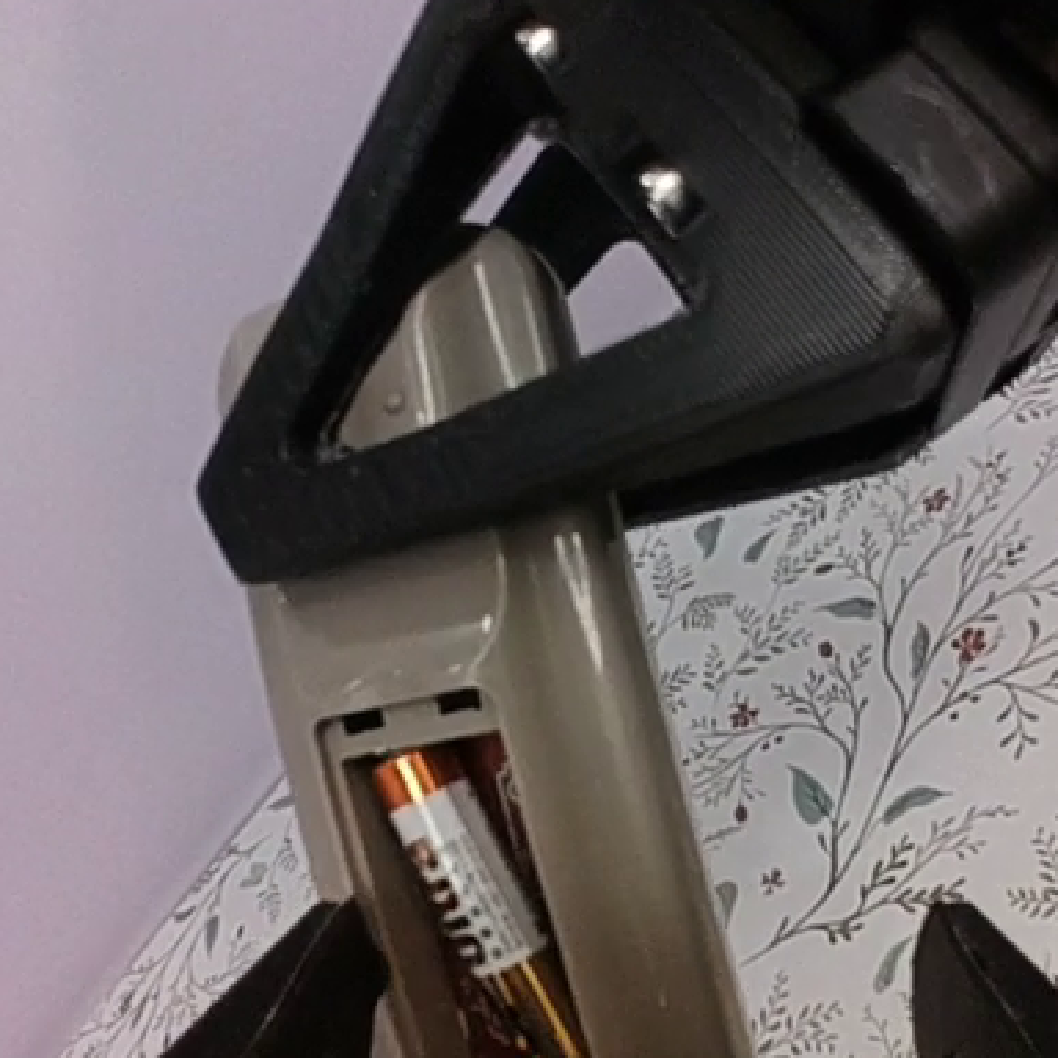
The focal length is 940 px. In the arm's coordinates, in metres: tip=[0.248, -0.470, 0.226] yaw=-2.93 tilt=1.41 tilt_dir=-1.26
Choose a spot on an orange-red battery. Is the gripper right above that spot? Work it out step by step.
Orange-red battery: at (491, 921)
Going straight down, the gripper lands at: (642, 961)
Gap right in the image ≈ -0.014 m
Gap up in the image ≈ 0.004 m
Image right, in the arm's axes = (cos(yaw), sin(yaw)) = (cos(-2.93), sin(-2.93)) = (-0.978, -0.210)
Image up, in the arm's axes = (-sin(yaw), cos(yaw)) = (0.210, -0.978)
Move = gap right × image right + gap up × image up = -0.014 × (-0.978, -0.210) + 0.004 × (0.210, -0.978) = (0.015, -0.001) m
Target = tip + move = (0.248, -0.470) + (0.015, -0.001) = (0.263, -0.471) m
Distance to move = √(0.015² + (-0.001)²) = 0.015 m
Lined up (within 0.02 m)? 0.015 < 0.02, so yes
